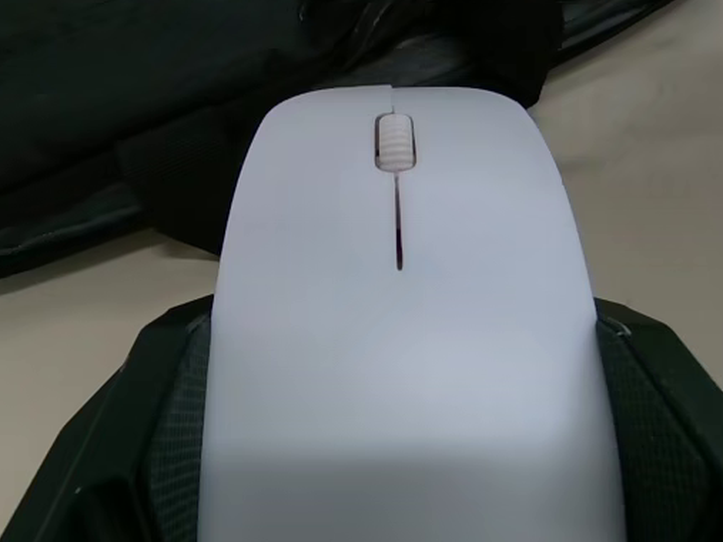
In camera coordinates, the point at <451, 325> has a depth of 3.1 inches.
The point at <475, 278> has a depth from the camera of 3.3 inches.
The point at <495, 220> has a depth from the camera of 3.5 inches.
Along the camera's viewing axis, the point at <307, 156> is 3.8 inches out.
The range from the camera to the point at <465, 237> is 3.4 inches.
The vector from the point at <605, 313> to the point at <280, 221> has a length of 2.0 inches.
